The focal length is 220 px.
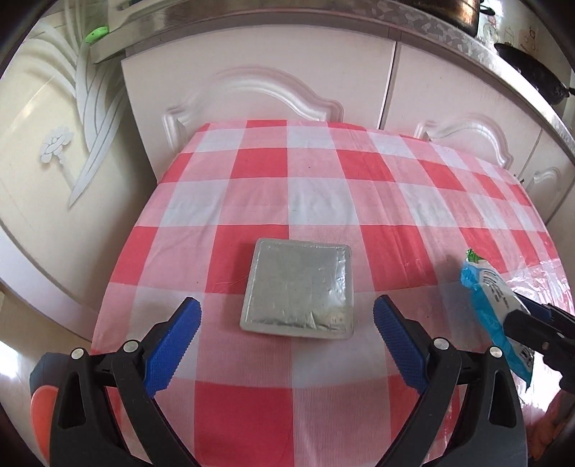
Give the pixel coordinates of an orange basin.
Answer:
(41, 410)

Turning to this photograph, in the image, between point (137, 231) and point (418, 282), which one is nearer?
point (418, 282)

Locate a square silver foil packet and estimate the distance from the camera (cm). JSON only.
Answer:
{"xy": [297, 288], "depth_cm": 12.8}

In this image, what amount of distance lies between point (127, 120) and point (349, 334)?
20.42 inches

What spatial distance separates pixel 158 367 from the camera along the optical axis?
0.199ft

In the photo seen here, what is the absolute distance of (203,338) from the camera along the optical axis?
4.50 inches

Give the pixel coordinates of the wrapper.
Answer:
(492,309)

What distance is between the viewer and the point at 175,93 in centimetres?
24.3

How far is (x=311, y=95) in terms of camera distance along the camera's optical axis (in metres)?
0.26

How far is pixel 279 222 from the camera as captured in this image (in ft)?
0.55

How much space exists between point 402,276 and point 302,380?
0.318ft

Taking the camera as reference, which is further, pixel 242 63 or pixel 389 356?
pixel 242 63

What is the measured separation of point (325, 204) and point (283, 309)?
0.10 meters

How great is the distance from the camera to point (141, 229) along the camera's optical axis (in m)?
0.16

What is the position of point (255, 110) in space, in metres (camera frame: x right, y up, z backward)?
(-0.048, 0.181, -0.275)

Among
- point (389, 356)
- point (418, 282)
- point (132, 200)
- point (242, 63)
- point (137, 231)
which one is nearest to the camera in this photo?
point (389, 356)

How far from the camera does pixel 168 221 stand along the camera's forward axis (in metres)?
0.17

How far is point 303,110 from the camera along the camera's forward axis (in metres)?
0.28

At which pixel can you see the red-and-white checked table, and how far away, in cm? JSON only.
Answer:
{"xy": [323, 187], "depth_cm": 19.4}

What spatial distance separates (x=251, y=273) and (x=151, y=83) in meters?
0.33

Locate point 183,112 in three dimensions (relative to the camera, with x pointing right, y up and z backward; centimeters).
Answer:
(-16.2, 19.1, -27.0)
